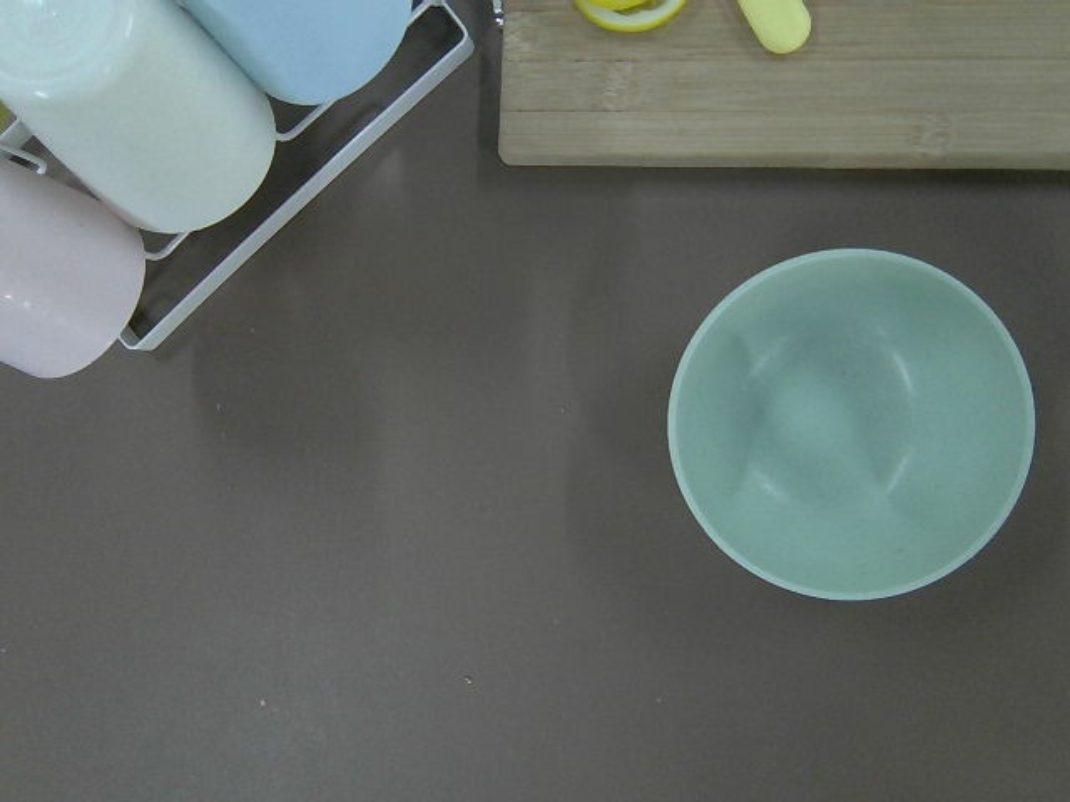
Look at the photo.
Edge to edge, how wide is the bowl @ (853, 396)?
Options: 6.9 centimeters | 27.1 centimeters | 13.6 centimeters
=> 13.6 centimeters
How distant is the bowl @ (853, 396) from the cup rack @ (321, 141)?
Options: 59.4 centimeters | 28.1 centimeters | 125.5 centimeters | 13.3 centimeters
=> 28.1 centimeters
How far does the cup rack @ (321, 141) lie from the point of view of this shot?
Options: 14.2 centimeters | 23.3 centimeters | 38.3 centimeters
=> 38.3 centimeters
